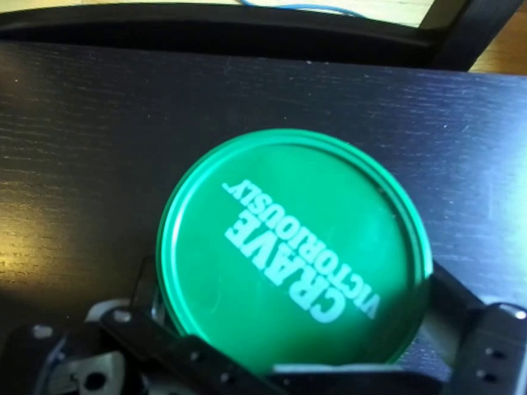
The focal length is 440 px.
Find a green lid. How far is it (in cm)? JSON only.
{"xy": [294, 266], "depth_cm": 14.2}
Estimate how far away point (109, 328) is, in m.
0.111
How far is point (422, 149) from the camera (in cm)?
29.4
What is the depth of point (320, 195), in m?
0.149
